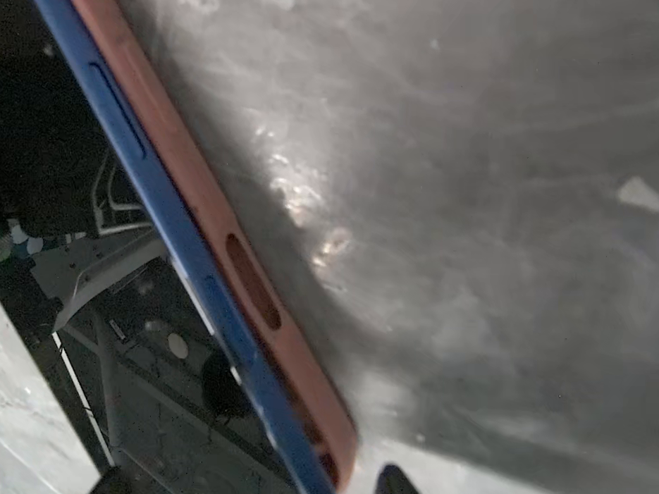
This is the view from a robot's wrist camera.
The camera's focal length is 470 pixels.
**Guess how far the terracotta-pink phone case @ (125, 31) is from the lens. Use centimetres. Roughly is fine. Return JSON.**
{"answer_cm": 8}

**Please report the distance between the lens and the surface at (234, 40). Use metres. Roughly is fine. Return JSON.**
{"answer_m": 0.08}

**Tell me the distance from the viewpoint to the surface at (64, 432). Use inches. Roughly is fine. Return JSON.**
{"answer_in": 6}

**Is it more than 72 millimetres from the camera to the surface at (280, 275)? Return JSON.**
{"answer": true}

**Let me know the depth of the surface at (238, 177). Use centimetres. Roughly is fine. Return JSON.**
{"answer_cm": 9}

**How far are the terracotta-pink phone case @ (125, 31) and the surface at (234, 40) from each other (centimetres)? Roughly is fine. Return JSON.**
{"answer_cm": 2}

